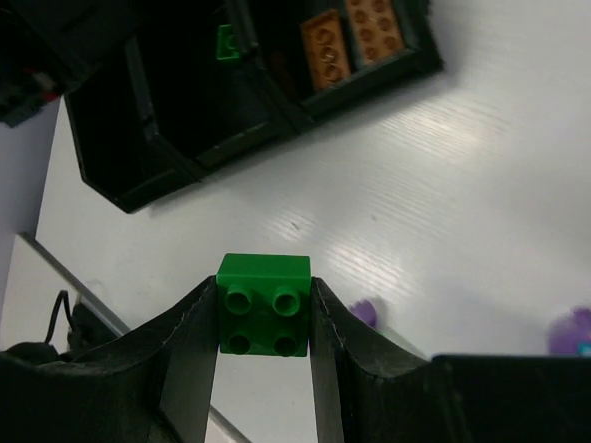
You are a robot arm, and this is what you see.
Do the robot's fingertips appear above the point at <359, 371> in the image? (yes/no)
Yes.
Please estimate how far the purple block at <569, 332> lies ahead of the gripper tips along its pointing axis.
Looks like 30mm.
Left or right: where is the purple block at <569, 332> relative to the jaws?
Right, as far as I can tell.
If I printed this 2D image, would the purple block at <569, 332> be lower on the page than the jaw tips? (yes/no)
Yes.
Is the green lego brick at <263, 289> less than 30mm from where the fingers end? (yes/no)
yes
